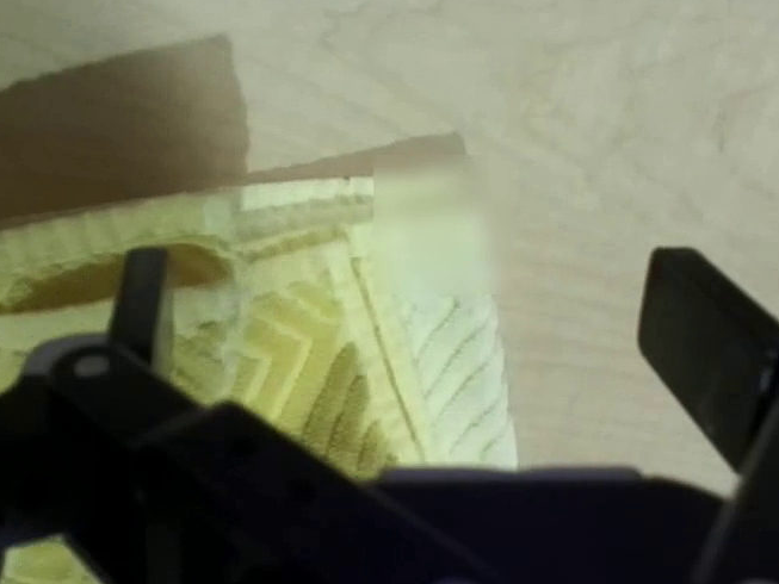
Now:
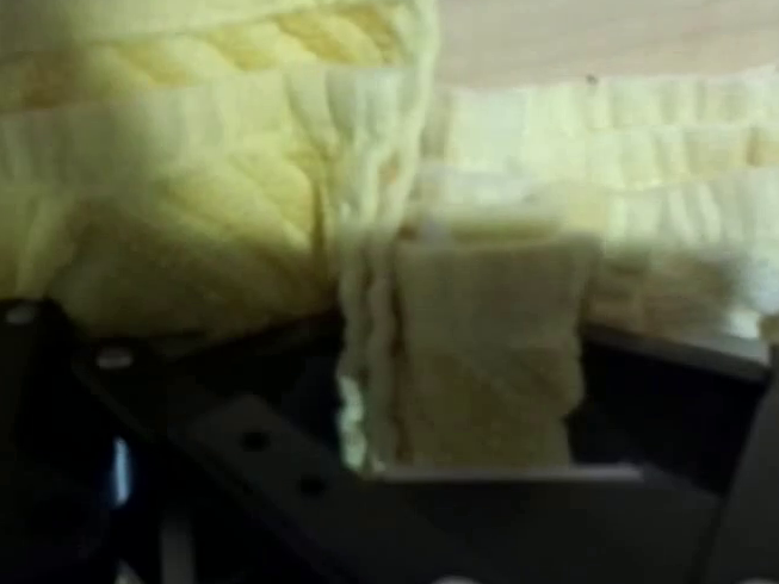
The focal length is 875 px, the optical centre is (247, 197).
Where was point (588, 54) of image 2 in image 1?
out of view
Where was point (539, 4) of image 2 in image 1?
out of view
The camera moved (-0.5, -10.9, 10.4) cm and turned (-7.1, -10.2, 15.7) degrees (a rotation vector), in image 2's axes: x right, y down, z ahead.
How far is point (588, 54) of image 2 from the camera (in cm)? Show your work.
Same point in image 1: out of view, so can't triangulate
Estimated depth ≈ 15.3 cm
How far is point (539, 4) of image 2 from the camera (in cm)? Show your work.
Same point in image 1: out of view, so can't triangulate
Estimated depth ≈ 15.0 cm
